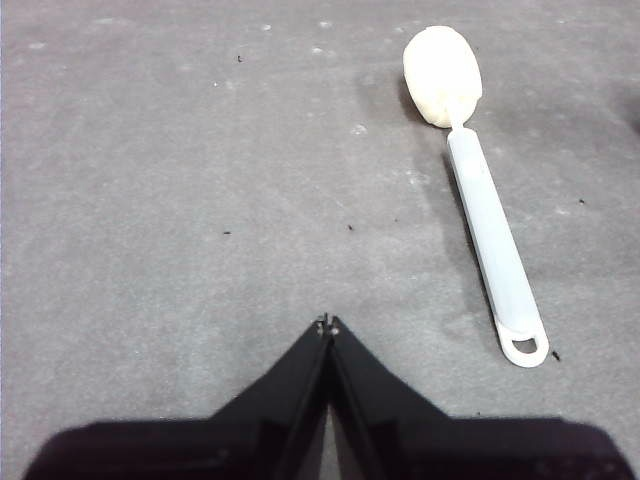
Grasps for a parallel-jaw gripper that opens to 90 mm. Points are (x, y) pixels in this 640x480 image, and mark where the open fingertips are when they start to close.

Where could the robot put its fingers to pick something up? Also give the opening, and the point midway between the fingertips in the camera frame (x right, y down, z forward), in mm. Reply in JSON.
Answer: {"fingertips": [[446, 225], [516, 224]], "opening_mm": 41, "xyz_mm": [89, -9, 264]}

